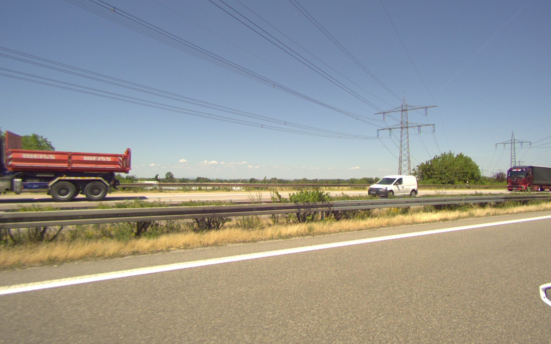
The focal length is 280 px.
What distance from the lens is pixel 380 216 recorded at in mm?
9581

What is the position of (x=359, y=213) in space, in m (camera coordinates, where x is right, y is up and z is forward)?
(2.89, -1.37, 9.80)

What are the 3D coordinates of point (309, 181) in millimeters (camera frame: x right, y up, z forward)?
(3796, -1036, 31360)

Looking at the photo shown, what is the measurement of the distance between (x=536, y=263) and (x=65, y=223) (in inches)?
349

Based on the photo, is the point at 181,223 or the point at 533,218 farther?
the point at 533,218

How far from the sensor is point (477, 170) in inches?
2245

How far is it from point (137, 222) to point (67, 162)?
1179cm

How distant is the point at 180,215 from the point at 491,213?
1304 cm

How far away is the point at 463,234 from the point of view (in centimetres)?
758

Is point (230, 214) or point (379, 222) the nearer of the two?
point (230, 214)

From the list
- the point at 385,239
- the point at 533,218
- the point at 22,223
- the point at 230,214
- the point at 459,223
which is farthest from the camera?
the point at 533,218

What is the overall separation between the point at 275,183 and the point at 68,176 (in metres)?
17.8

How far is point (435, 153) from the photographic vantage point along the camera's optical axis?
200ft

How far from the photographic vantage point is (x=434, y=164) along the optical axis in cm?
5118

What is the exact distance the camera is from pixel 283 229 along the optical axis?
756cm

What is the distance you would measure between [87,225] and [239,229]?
11.1 ft

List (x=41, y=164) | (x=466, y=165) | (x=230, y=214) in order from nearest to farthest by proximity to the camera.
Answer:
(x=230, y=214) < (x=41, y=164) < (x=466, y=165)

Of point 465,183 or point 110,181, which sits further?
point 465,183

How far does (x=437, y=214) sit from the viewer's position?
11.0m

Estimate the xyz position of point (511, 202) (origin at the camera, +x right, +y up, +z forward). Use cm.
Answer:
(1323, -165, 1586)

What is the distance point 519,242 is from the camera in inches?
263

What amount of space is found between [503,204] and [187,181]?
2210cm

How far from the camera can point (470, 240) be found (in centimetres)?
676
